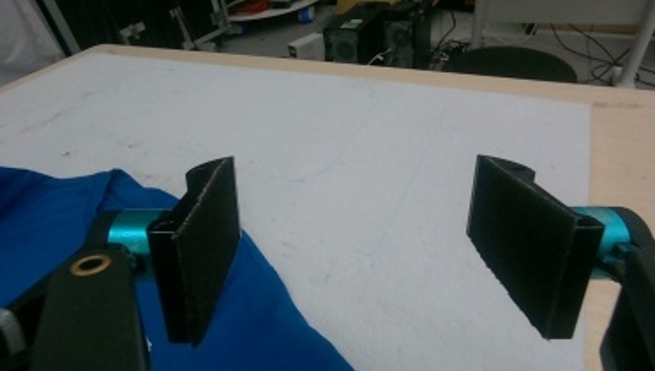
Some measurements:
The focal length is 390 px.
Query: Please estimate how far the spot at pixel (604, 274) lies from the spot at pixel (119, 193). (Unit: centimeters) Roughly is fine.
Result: ~36cm.
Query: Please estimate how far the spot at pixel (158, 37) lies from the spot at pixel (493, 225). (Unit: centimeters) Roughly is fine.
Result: ~223cm.
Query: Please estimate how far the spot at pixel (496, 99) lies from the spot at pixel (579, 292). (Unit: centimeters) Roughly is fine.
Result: ~36cm.
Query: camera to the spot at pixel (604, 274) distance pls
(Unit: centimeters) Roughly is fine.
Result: ~8cm.
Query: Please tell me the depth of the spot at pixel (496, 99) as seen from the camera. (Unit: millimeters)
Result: ~397mm.
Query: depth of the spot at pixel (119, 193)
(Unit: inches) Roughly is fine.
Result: ~13in.
